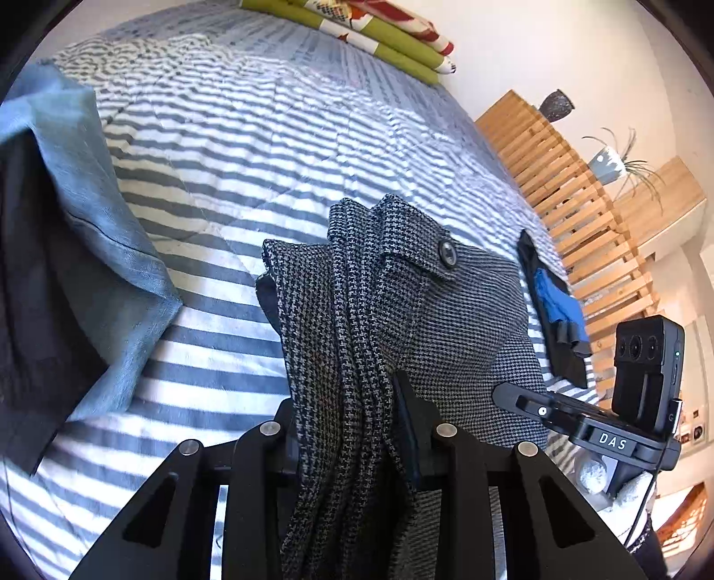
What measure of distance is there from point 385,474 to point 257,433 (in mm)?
52

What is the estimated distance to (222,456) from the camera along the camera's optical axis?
0.217ft

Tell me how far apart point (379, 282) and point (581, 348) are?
0.479 meters

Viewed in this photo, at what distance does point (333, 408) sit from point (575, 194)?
96.6 centimetres

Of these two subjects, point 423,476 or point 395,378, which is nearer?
point 423,476

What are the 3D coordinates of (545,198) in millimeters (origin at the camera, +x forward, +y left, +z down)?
(741, -636, -351)

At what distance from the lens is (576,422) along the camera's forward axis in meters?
0.124

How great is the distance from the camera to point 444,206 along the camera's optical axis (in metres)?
0.323

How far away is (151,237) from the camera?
13.5cm

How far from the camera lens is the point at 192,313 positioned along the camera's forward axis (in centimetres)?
13.2

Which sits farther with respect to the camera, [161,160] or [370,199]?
[370,199]

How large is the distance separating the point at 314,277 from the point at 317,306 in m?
0.013

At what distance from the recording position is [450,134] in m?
0.608

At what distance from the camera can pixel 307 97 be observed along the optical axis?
28.6 cm

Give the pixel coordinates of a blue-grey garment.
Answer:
(89,232)

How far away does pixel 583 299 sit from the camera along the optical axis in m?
0.597

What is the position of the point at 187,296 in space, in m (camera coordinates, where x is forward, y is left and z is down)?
(0.135, 0.099, -0.002)

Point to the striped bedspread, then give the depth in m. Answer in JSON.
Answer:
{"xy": [250, 147], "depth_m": 0.207}
